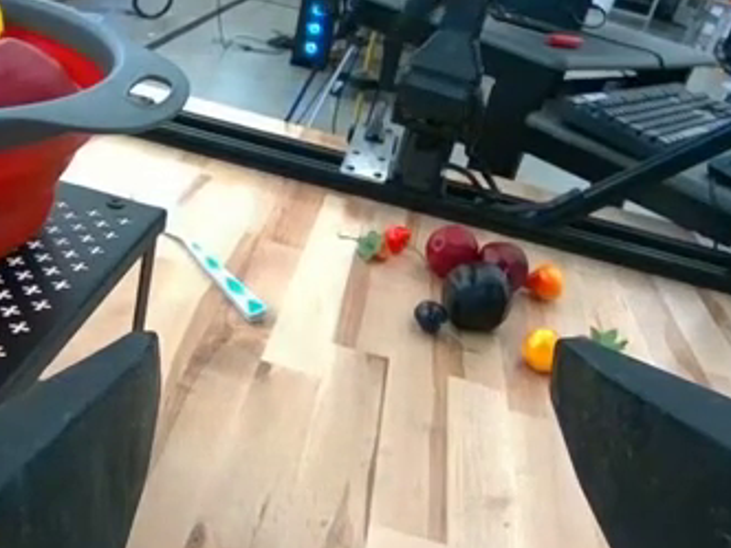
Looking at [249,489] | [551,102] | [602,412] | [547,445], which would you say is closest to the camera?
[602,412]

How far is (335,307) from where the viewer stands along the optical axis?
51.3cm

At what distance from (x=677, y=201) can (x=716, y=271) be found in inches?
4.00

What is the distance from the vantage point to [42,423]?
0.072 metres

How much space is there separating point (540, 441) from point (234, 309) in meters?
0.213

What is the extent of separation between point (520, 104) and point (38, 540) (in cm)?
82.0

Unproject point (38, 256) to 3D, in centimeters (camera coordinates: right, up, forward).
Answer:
(-12.7, 0.7, 26.4)

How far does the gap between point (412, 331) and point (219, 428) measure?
6.78 inches

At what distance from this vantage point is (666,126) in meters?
0.811

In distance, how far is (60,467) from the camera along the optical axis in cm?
7.1

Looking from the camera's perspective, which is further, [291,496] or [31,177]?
[291,496]

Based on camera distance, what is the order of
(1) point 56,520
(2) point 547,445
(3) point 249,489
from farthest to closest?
(2) point 547,445
(3) point 249,489
(1) point 56,520

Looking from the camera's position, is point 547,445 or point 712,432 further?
point 547,445

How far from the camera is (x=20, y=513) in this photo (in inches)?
2.48

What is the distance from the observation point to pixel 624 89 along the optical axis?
0.918 m

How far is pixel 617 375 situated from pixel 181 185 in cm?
53.7

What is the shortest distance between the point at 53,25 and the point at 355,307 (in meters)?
0.291

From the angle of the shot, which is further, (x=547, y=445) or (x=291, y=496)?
(x=547, y=445)

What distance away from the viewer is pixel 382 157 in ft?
2.265

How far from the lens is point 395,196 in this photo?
66.7 cm

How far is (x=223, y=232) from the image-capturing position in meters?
0.551

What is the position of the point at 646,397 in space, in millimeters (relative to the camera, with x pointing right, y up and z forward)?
(33, -14, 88)

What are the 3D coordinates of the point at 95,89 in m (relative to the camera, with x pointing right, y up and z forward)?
(-0.088, 0.060, 0.222)
